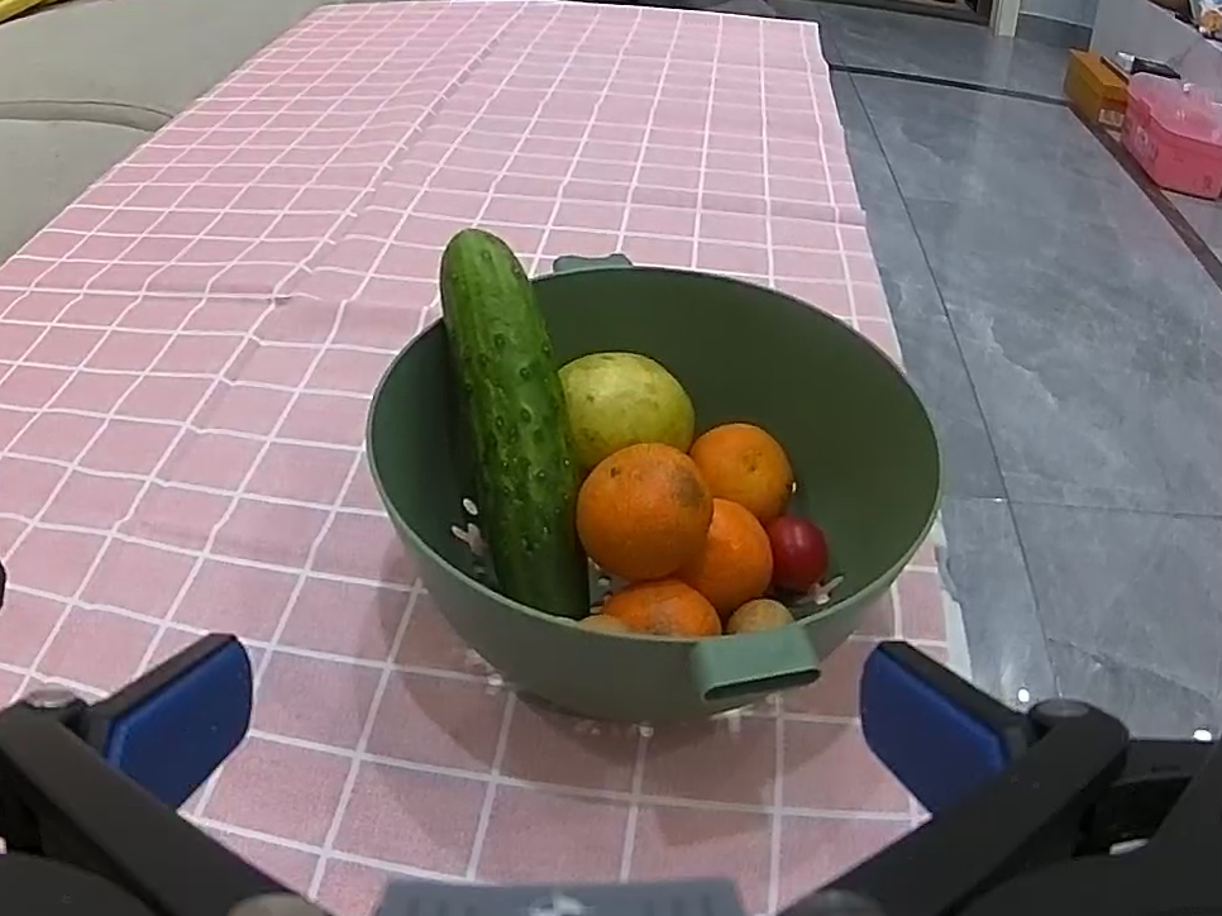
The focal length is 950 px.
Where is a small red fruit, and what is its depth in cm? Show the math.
Position in the image: (798, 550)
Opposite edges: (794, 516), (804, 594)
Size in the image = sqrt((804 - 794)^2 + (594 - 516)^2) = 79 px
Physical size: about 2.9 cm
Distance = focal length * physical size / size in the image = 950 * 2.9 / 79 = 34.9 cm
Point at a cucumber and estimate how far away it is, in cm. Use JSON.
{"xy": [511, 418], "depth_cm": 32.4}
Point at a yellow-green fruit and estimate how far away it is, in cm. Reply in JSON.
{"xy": [631, 399], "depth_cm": 35.4}
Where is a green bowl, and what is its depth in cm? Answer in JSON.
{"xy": [878, 456], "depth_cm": 34.0}
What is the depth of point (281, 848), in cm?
27.1
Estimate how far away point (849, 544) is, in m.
0.346
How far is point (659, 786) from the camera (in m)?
0.292
